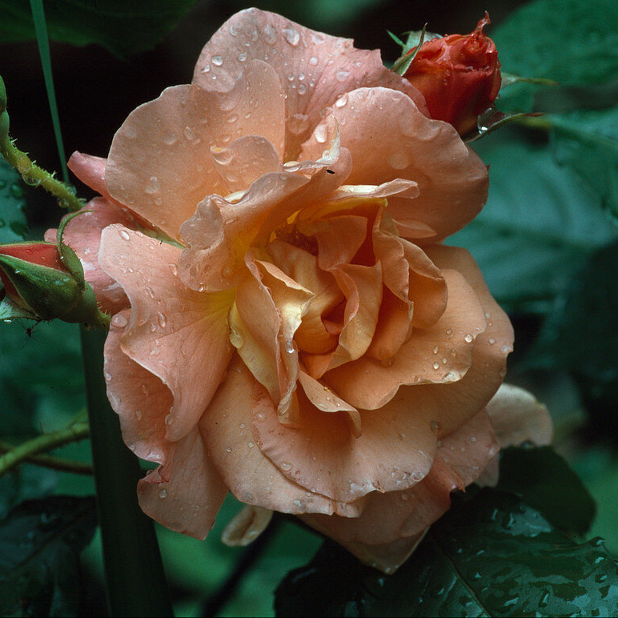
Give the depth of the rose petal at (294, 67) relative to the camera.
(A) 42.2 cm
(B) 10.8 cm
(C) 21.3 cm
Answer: (C)
